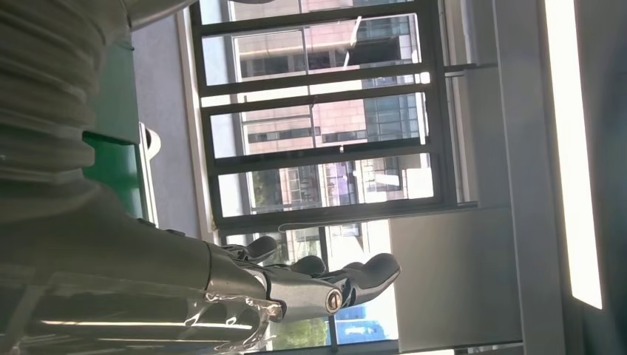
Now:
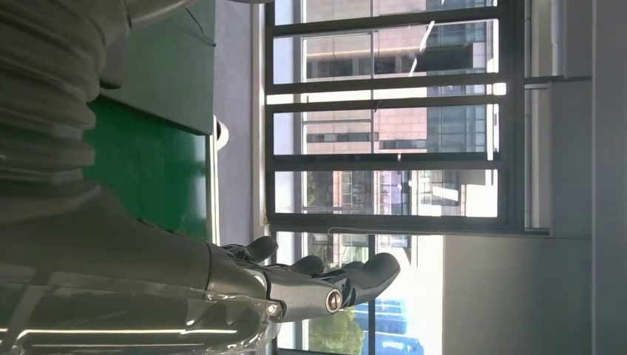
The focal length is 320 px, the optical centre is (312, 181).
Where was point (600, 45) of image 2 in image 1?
[502, 35]
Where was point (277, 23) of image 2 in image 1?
[204, 22]
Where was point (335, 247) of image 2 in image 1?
[289, 244]
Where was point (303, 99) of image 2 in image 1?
[240, 99]
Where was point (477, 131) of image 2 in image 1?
[410, 118]
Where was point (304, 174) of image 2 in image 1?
[249, 175]
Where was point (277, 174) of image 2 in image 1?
[221, 177]
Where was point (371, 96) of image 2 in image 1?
[308, 92]
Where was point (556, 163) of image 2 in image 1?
[478, 142]
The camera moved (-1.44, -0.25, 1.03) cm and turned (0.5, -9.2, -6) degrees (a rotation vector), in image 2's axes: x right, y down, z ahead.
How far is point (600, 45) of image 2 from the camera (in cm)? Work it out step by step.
Match in image 1: (502, 35)
Lens distortion: small
Corrected for the turn = (502, 35) rotated by (-0.5, 9.2, 6) degrees = (595, 46)
Parallax in x = 595 - 600 = -5 px, too small to triangulate
Depth: about 161.5 cm
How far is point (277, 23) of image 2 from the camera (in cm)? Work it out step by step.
Match in image 1: (204, 22)
Lens distortion: small
Corrected for the turn = (204, 22) rotated by (-0.5, 9.2, 6) degrees = (275, 24)
Parallax in x = 275 - 277 = -2 px, too small to triangulate
Depth: about 219.9 cm
